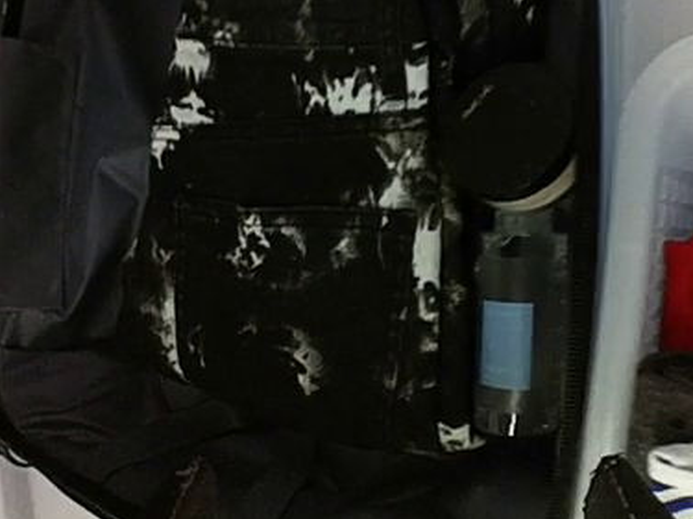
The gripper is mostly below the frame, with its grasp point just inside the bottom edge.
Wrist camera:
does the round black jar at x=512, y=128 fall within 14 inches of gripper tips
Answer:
yes
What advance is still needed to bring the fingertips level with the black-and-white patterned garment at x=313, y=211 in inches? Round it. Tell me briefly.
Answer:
8 inches or so.
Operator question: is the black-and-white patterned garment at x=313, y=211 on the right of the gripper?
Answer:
no
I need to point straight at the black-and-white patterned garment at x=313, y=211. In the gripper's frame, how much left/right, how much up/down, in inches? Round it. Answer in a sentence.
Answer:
The gripper should go 2 inches left and 3 inches down.
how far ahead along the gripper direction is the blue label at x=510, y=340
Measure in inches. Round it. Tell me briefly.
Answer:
Still 6 inches.
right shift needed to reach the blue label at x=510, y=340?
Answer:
yes
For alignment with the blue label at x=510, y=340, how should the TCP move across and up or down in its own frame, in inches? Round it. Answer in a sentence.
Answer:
To line the gripper up with the blue label at x=510, y=340 in its own frame, it should move 2 inches right and 4 inches down.
